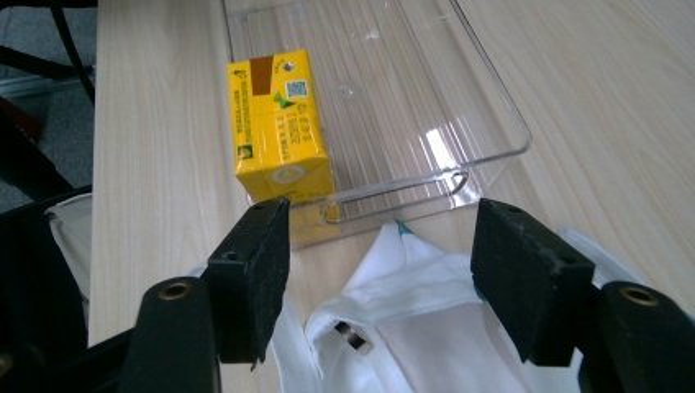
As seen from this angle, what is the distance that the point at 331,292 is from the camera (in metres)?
0.24

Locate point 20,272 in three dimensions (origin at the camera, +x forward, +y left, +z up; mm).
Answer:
(313, 288, -68)

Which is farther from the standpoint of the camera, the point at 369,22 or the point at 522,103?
the point at 369,22

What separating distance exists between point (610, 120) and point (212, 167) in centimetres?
32.1

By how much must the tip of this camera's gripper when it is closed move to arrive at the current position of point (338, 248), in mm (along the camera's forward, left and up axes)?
(136, 15, -30)

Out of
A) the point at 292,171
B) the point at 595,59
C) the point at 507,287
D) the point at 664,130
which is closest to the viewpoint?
the point at 507,287

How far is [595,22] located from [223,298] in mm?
410

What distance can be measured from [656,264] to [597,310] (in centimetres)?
23.7

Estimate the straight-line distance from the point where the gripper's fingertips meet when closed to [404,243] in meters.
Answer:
0.11

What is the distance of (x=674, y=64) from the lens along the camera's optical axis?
306 millimetres

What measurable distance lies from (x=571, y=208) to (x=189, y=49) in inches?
13.92

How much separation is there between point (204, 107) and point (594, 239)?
31.9 centimetres

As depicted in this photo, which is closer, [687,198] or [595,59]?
[687,198]

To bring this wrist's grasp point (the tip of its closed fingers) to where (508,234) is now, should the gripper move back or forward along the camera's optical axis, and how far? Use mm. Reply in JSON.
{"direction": "back", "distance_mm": 30}

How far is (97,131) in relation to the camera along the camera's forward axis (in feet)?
0.98

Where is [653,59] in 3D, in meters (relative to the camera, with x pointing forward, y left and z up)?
(0.309, -0.267, 0.119)

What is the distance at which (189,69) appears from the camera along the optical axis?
12.82 inches

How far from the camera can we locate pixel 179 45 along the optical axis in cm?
33.9

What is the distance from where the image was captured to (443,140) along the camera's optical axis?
0.28 m

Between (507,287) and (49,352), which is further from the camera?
(49,352)

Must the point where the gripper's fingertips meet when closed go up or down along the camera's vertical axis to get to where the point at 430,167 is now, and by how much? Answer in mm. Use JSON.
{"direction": "up", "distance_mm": 28}

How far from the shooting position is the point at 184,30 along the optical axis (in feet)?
1.14

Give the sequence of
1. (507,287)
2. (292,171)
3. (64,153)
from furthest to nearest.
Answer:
(64,153) > (292,171) > (507,287)

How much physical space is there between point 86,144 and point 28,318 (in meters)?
0.99

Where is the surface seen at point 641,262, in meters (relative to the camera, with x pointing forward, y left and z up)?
(0.238, -0.198, -0.045)

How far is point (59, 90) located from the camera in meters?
1.17

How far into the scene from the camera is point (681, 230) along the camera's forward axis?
0.25 meters
